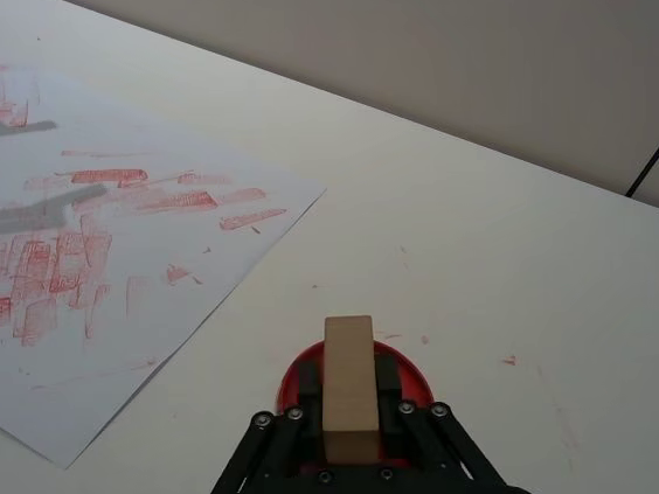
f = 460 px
1. Depth of the stamp at pixel (349, 388) from the viewer in mm? Tell me briefly.
148 mm.
2. Depth of pixel (50, 389) from the viewer in mm? Tell me briefly.
185 mm.
3. Depth of pixel (196, 382) from the viewer in mm? Tell me briefly.
197 mm.
4. Depth of pixel (122, 342) from the viewer in mm? Tell me briefly.
205 mm.
5. Depth of pixel (216, 306) from the viewer in mm? Tell me briefly.
227 mm.
6. Depth of pixel (95, 23) from the viewer in mm? Tell me briefly.
447 mm.
